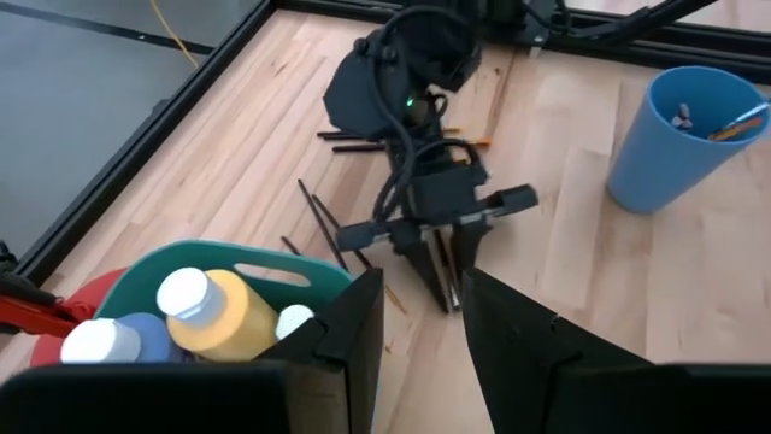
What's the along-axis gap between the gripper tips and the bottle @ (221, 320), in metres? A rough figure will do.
0.09 m along the approach axis.

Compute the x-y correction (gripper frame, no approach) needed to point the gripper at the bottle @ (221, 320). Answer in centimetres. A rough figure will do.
Go 11 cm left and 7 cm down.

